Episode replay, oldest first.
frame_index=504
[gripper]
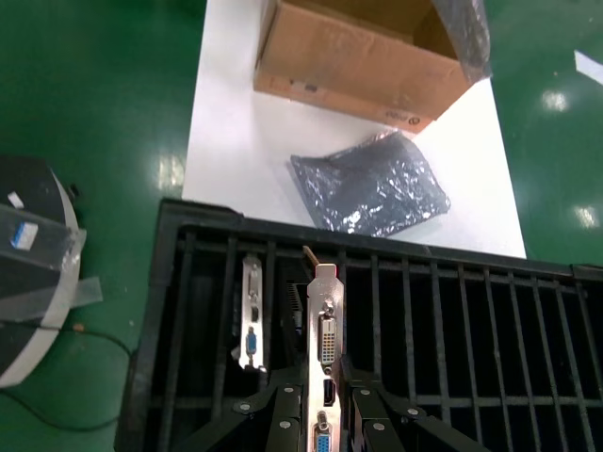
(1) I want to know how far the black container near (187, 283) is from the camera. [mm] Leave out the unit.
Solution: 337
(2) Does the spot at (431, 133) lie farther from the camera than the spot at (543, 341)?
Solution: Yes
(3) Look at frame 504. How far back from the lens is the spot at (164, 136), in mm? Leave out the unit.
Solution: 1251
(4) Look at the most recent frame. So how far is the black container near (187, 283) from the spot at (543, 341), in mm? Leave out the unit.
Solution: 431
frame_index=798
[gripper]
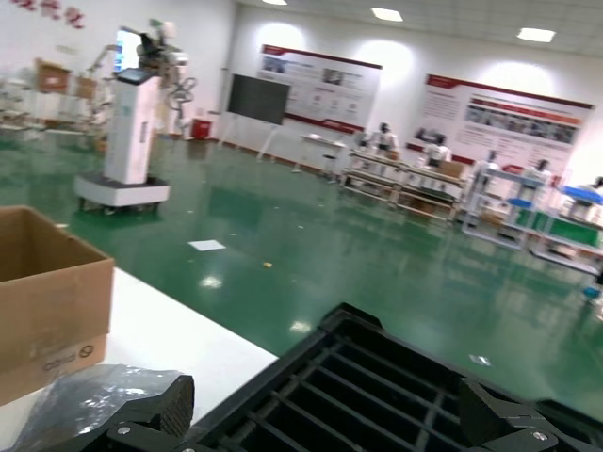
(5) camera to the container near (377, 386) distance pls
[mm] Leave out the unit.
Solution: 454
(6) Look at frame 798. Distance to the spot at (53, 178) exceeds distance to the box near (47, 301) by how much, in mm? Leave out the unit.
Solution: 3266
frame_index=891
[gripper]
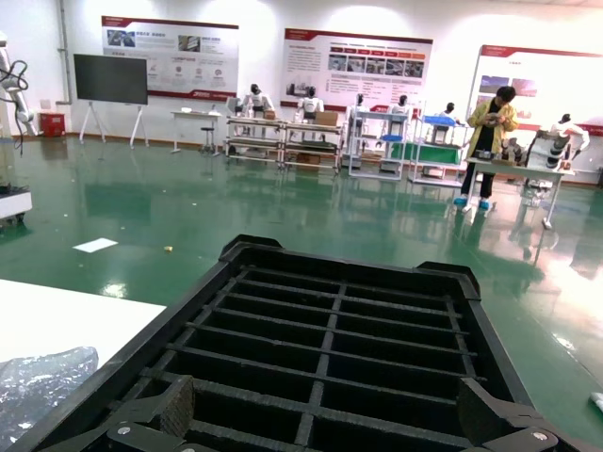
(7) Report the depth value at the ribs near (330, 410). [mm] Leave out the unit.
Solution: 303
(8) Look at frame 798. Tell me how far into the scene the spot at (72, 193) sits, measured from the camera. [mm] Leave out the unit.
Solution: 3422
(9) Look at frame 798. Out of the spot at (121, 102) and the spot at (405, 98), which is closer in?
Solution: spot at (121, 102)
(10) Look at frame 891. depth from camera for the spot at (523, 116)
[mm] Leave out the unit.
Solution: 5910
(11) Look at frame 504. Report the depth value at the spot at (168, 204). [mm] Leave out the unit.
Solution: 328
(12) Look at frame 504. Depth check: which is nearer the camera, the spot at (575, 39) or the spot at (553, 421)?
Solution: spot at (553, 421)
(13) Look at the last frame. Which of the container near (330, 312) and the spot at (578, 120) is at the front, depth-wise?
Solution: container near (330, 312)
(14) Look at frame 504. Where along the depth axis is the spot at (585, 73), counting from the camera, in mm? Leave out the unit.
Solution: 2336
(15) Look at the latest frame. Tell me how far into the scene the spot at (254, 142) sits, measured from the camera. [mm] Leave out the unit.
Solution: 6201
